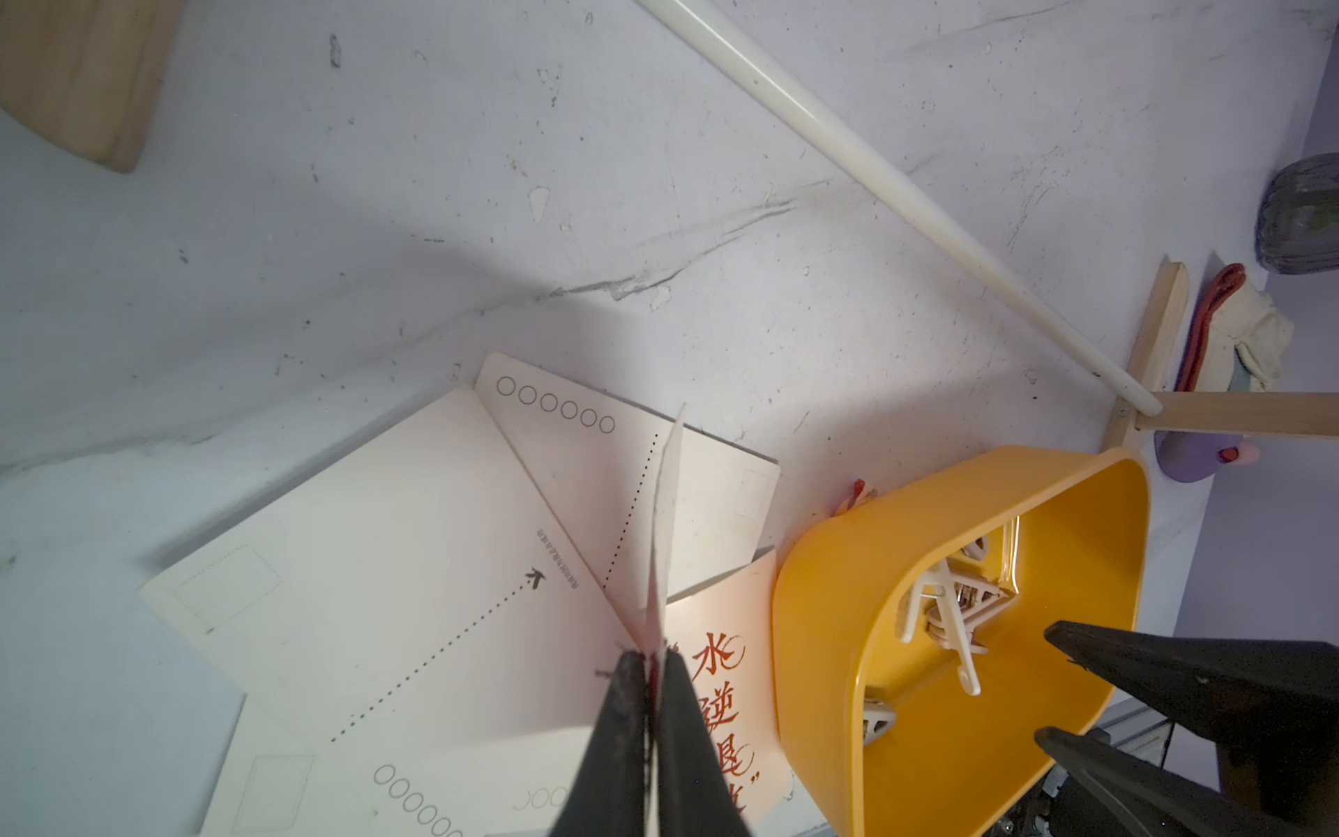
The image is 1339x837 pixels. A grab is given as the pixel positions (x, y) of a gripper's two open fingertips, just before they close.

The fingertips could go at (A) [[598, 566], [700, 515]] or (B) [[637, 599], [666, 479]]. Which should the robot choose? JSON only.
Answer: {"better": "B", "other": "slips"}

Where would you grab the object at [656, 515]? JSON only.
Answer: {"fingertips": [[643, 573], [681, 406]]}

